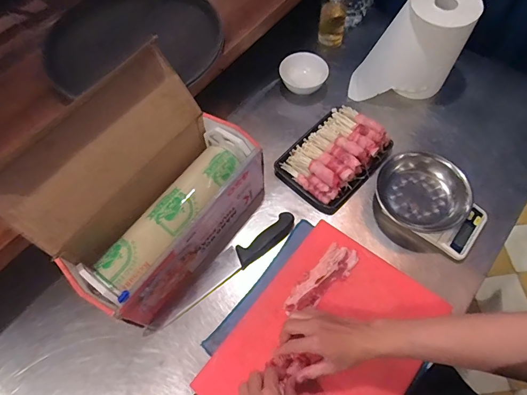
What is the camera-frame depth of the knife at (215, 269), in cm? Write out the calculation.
Edges: (145, 328), (294, 218)
Real span across the line of sight ≈ 34.9 cm
Apparent span = sqrt((294 - 145)^2 + (328 - 218)^2) = 185 px
Focal length ≈ 370 px
Distance from the camera = focal length * real span / apparent span = 370 * 34.9 / 185 = 69.8 cm
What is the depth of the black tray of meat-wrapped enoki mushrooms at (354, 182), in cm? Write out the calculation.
Edges: (391, 140), (321, 212)
Real span across the line of sight ≈ 20.8 cm
Apparent span = sqrt((391 - 321)^2 + (212 - 140)^2) = 100 px
Distance from the camera = focal length * real span / apparent span = 370 * 20.8 / 100 = 77.0 cm
